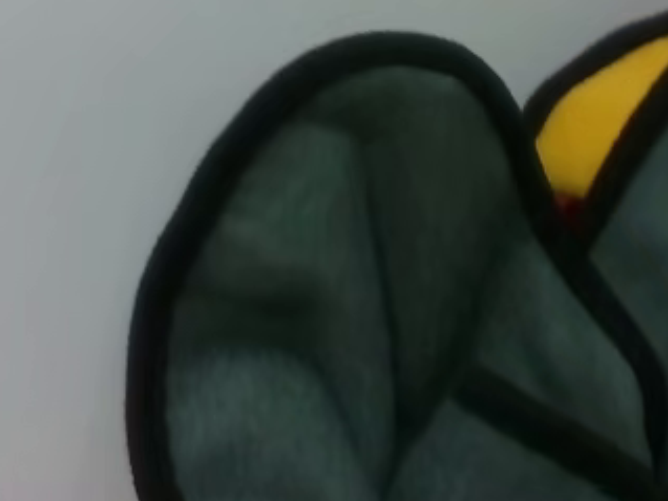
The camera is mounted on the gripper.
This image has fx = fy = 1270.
The surface at column 371, row 256 — depth in mm? -> 277
The towel at column 520, row 390 — depth in mm? -> 276
The surface at column 241, row 5 — depth in mm? -> 297
The surface at column 407, row 219 — depth in mm? -> 281
